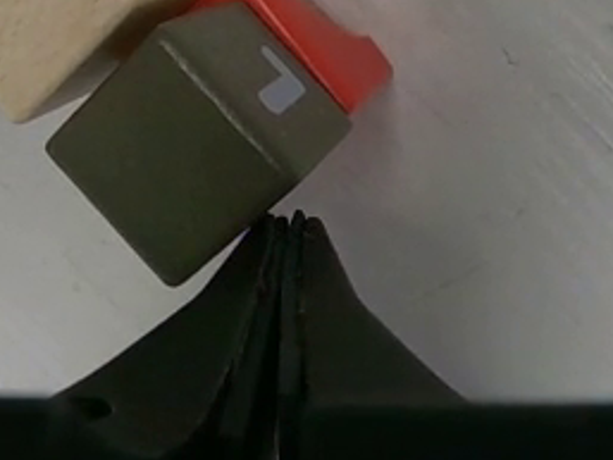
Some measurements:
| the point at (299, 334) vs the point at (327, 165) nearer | point at (299, 334) |
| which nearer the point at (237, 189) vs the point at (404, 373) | point at (404, 373) |
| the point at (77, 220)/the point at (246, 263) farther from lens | point at (77, 220) |
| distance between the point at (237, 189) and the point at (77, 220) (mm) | 94 |
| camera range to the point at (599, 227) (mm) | 177 |
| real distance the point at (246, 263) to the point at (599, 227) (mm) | 85 |
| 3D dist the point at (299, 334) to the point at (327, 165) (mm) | 96 |
